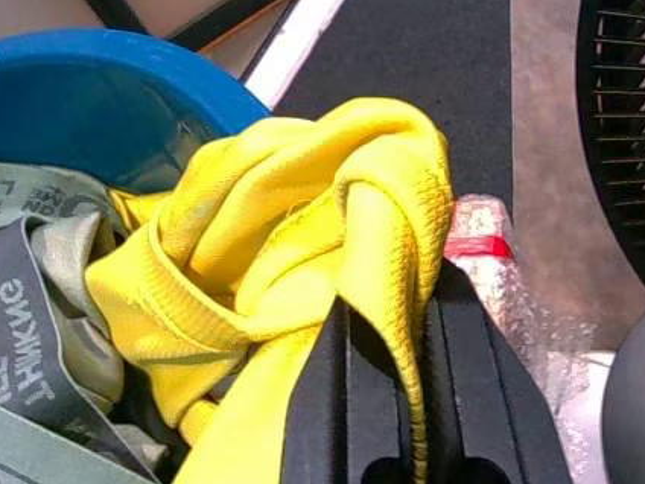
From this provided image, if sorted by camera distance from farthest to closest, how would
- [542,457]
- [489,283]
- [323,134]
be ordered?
[489,283]
[323,134]
[542,457]

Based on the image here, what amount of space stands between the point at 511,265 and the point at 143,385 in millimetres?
320

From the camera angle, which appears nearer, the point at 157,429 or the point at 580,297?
the point at 157,429

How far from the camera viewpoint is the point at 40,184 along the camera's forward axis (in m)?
0.261

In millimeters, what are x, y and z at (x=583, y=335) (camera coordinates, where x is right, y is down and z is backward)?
(249, 89, -597)

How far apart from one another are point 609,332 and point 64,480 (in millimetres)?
537

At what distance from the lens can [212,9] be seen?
3.393 ft

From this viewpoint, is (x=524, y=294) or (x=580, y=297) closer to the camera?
(x=524, y=294)

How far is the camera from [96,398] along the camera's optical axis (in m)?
0.201

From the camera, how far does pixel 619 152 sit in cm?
22.1

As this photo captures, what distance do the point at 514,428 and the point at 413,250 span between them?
0.025 meters

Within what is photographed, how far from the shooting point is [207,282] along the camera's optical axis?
0.522ft

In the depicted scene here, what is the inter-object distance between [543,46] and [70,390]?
0.782 meters

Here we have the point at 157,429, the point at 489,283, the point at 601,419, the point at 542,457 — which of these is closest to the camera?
the point at 542,457

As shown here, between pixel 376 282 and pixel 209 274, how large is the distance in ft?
0.278

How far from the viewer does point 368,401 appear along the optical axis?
0.073 metres

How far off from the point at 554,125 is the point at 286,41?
1.554ft

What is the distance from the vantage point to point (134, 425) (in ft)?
0.720

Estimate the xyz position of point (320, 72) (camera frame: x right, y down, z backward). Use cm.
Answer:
(-0.4, -26.2, -94.2)

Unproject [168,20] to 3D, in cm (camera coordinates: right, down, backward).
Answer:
(-25.8, -37.0, -101.4)

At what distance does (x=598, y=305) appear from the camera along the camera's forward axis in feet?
2.016

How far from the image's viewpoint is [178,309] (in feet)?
0.517

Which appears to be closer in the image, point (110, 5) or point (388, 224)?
point (388, 224)
